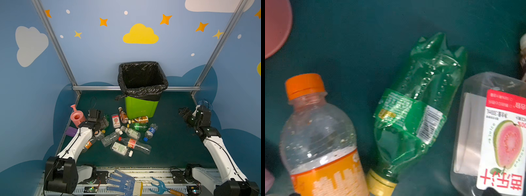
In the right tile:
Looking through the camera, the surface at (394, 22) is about 21.6 centimeters away.
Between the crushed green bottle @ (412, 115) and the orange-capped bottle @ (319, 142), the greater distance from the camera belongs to the crushed green bottle.
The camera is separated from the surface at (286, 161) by 13.3 centimeters.
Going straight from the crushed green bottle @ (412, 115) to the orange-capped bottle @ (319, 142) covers 8.7 centimeters.
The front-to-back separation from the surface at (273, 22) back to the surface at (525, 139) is 3.7 centimeters.
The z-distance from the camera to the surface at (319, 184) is 12.7 centimeters.
